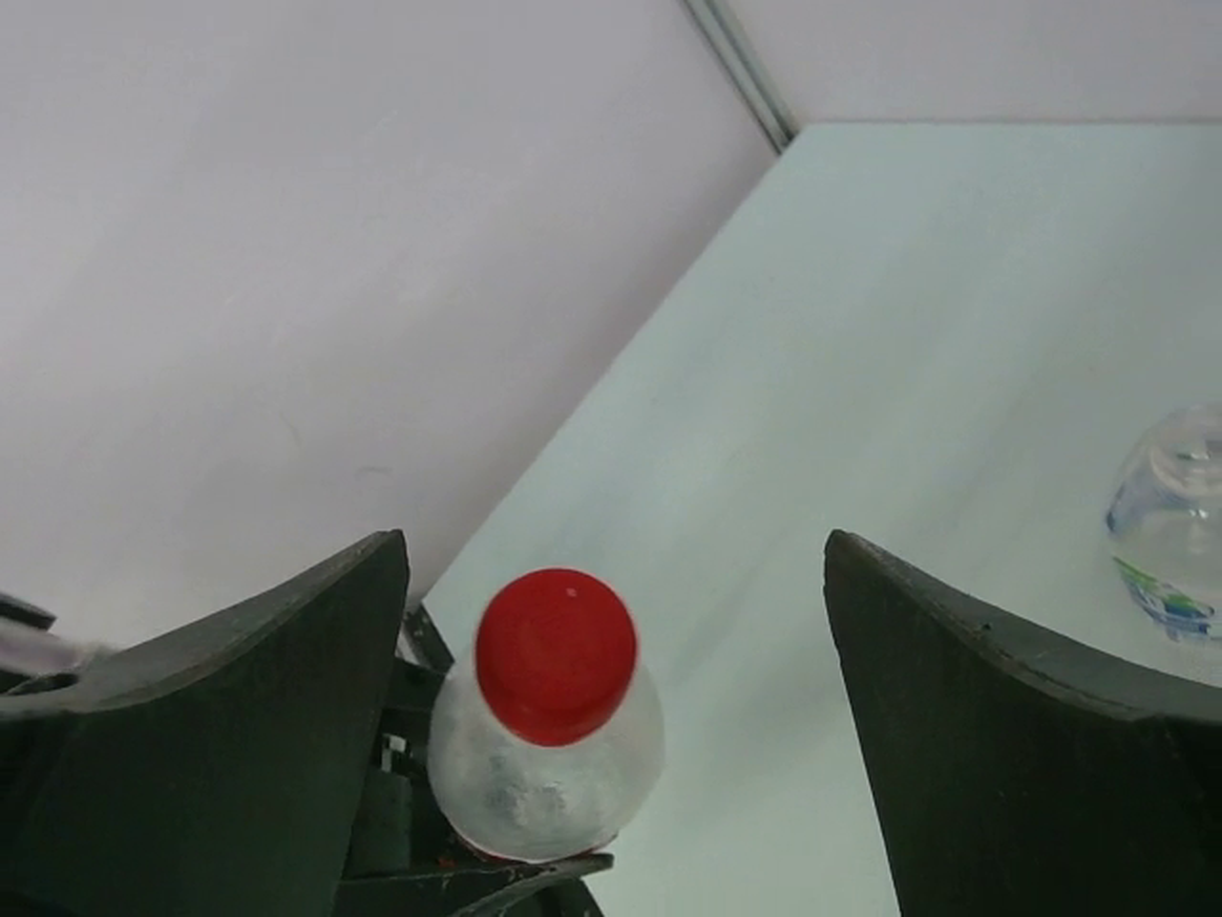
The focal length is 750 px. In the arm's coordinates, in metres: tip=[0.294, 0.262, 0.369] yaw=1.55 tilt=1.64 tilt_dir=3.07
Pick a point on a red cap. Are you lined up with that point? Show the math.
Red cap: at (558, 635)
Spot straight below the gripper: (1063, 908)
Offset right in the picture ~ -0.014 m
Offset up in the picture ~ -0.014 m (measured in the arm's xy plane; from this camera angle, the point appears above the landing spot)
Picture right, in the arm's axes = (cos(yaw), sin(yaw)) = (cos(1.55), sin(1.55)) = (0.021, 1.000)
Picture up, in the arm's axes = (-sin(yaw), cos(yaw)) = (-1.000, 0.021)
Move = offset right * picture right + offset up * picture up = -0.014 * (0.021, 1.000) + (-0.014) * (-1.000, 0.021) = (0.014, -0.014) m
New position = tip + move = (0.294, 0.262) + (0.014, -0.014) = (0.308, 0.248) m
Distance to move = sqrt(0.014**2 + (-0.014)**2) = 0.01980 m
Lined up (within 0.02 m)? 0.01980 < 0.02, so yes
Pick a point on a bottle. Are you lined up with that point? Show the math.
Bottle: at (1165, 514)
Spot straight below the gripper: (1063, 908)
Offset right in the picture ~ 0.106 m
Offset up in the picture ~ 0.080 m
Picture right, in the arm's axes = (cos(yaw), sin(yaw)) = (cos(1.55), sin(1.55)) = (0.021, 1.000)
Picture up, in the arm's axes = (-sin(yaw), cos(yaw)) = (-1.000, 0.021)
Move = offset right * picture right + offset up * picture up = 0.106 * (0.021, 1.000) + 0.080 * (-1.000, 0.021) = (-0.078, 0.108) m
New position = tip + move = (0.294, 0.262) + (-0.078, 0.108) = (0.216, 0.370) m
Distance to move = sqrt((-0.078)**2 + 0.108**2) = 0.133 m
Lined up (within 0.02 m)? 0.133 >= 0.02, so no
